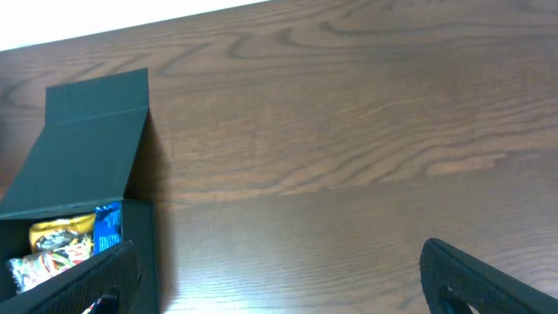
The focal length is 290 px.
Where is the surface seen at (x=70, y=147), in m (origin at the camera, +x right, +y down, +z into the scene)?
(-0.350, -0.016, 0.478)

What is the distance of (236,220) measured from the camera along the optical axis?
0.45 m

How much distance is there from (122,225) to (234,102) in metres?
0.25

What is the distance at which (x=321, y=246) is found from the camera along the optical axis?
0.43 meters

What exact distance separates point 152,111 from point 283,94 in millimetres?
231

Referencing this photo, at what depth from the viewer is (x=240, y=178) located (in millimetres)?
466

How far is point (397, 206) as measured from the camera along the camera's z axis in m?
0.43

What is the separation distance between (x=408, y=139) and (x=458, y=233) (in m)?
0.15

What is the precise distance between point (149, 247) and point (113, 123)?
22.5cm

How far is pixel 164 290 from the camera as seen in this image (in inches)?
17.44

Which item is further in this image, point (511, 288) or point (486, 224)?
point (486, 224)

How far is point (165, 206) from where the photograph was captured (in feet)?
1.54

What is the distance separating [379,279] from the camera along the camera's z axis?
0.42 meters

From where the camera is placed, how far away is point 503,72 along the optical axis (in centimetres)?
45.7

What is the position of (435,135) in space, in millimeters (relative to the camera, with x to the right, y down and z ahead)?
(242, -33, 447)

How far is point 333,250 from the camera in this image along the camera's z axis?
430 mm

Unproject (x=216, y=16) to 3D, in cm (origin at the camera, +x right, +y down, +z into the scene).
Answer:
(-11.5, -26.0, 53.2)

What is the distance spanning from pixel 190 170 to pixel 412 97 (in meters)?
0.38

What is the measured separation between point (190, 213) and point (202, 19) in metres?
0.35

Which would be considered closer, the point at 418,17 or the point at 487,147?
the point at 487,147

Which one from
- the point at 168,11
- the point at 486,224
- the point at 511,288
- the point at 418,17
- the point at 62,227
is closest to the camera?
the point at 511,288

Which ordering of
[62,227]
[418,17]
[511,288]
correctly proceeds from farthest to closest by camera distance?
1. [418,17]
2. [62,227]
3. [511,288]

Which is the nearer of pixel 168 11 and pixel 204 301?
pixel 204 301
